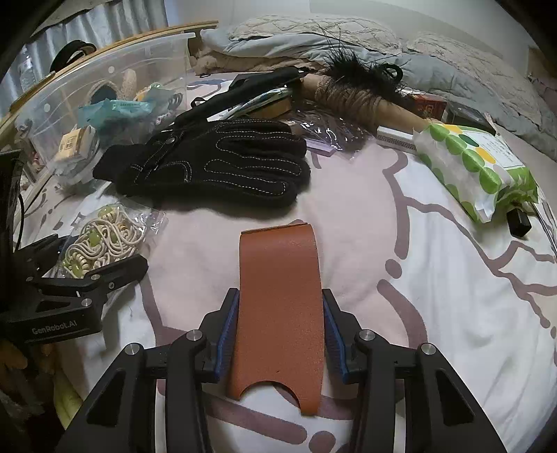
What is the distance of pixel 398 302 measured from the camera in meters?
0.110

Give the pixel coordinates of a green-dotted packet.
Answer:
(477, 167)

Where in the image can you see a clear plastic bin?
(87, 105)

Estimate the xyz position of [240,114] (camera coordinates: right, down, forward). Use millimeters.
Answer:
(-48, -151, 227)

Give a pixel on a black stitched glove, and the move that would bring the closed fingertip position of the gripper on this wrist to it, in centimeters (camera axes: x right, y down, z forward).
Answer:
(212, 164), offset (-5.9, -10.1, 4.0)

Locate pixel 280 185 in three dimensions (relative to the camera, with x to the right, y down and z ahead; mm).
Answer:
(0, -39, 152)

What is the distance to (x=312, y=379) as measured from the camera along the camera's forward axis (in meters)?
0.082

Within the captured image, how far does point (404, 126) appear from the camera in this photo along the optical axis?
0.206 m

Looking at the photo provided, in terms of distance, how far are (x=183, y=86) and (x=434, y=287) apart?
551 mm

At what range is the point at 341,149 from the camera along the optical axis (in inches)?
8.45

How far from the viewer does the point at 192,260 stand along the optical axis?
0.138 metres

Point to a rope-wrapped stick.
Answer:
[359,101]

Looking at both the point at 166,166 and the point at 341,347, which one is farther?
the point at 166,166

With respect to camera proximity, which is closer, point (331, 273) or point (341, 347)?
point (341, 347)

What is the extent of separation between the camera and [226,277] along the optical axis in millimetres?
128

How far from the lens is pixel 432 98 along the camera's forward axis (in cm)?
24.1

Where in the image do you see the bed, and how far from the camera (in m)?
(435,279), 0.113 m

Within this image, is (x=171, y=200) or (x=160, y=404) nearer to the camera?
(x=160, y=404)

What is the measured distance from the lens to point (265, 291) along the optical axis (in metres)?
0.108

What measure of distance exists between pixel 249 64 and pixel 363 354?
3.084 feet

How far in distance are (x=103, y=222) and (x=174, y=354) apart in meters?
0.147

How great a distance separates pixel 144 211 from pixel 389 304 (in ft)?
0.723
